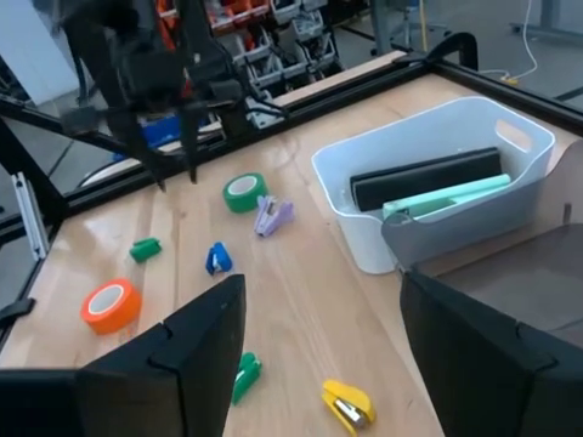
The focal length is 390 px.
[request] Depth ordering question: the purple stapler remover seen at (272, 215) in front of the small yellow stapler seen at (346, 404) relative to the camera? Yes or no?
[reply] no
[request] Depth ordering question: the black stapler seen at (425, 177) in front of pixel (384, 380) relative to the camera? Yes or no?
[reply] no
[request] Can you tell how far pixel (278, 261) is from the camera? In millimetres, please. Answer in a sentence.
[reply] Relative to the camera, pixel (278, 261) sits at a depth of 433 millimetres.
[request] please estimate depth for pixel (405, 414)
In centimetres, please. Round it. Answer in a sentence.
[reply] Looking through the camera, pixel (405, 414) is about 27 centimetres away.
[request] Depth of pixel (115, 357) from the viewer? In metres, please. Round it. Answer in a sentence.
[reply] Looking through the camera, pixel (115, 357) is about 0.06 metres away.
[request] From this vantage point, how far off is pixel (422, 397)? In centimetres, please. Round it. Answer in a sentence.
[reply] Along the camera's viewing axis, pixel (422, 397) is 27 centimetres out.
